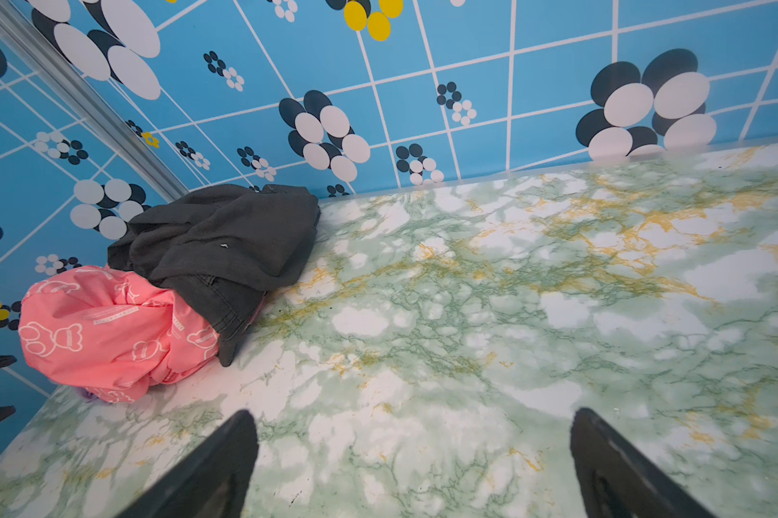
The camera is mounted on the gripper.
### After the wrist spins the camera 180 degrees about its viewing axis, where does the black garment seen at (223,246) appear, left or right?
right

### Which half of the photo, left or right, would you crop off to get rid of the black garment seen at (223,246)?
left

